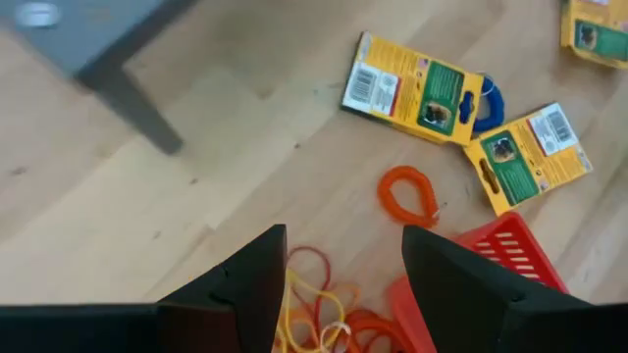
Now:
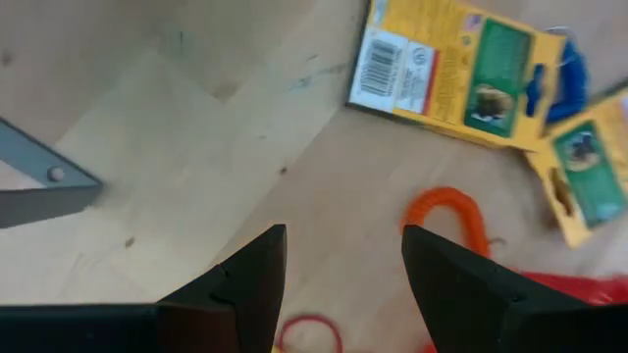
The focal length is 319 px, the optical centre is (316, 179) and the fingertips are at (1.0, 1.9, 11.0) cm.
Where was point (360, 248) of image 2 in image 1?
[346, 203]
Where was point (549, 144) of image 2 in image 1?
[479, 144]
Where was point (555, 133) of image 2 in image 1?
[483, 137]
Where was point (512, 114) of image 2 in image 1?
[451, 121]
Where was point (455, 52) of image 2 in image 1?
[412, 80]
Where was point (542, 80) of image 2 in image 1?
[471, 101]
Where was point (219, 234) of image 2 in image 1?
[250, 184]
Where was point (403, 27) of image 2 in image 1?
[378, 63]
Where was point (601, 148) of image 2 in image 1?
[515, 149]
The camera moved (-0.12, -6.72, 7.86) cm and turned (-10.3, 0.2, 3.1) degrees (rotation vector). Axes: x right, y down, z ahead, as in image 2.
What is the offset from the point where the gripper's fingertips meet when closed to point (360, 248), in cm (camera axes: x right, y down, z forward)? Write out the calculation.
Match in image 1: (346, 203)
Lens distortion: small
Without the rotation = (346, 203) rotated by (10.3, -0.2, -3.1) degrees = (345, 144)
Shift in y = 144 − 248 = -104 px
Pixels from centre = 144 − 179 = -35 px
Depth = (focal length × move down − pixels from centre × move ahead) ÷ shift = (319 × (-6.72) − (-35) × 7.86) ÷ (-104) = (-2143.68 − (-275.1)) ÷ (-104) = -1868.58 ÷ (-104) = 18.0 cm
Right of the camera = (x − centre x) × depth ÷ focal length = (360 − 316) × 18.0 ÷ 319 = 2.5 cm
Down from the camera = (y − centre y) × depth ÷ focal length = (248 − 179) × 18.0 ÷ 319 = 3.9 cm
Offset = (right, down, depth) − fingertips = (2.5, 3.9, 18.0) − (1.0, 1.9, 11.0) = (1.5, 2.0, 7.0) cm
Between the fingers? no
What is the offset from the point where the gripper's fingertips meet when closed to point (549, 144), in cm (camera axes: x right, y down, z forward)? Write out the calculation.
Match in image 1: (479, 144)
Lens distortion: small
Without the rotation = (479, 144) rotated by (10.3, -0.2, -3.1) degrees = (480, 75)
Shift in x = 480 − 549 = -69 px
Pixels from centre = 480 − 316 = 164 px
Depth = (focal length × move right − pixels from centre × move ahead) ÷ shift = (319 × (-0.12) − 164 × 7.86) ÷ (-69) = (-38.28 − 1289.04) ÷ (-69) = -1327.32 ÷ (-69) = 19.2 cm
Right of the camera ≈ 14.2 cm
Down from the camera ≈ -2.1 cm
Offset = (right, down, depth) − fingertips = (14.2, -2.1, 19.2) − (1.0, 1.9, 11.0) = (13.2, -4.0, 8.2) cm
Between the fingers? no
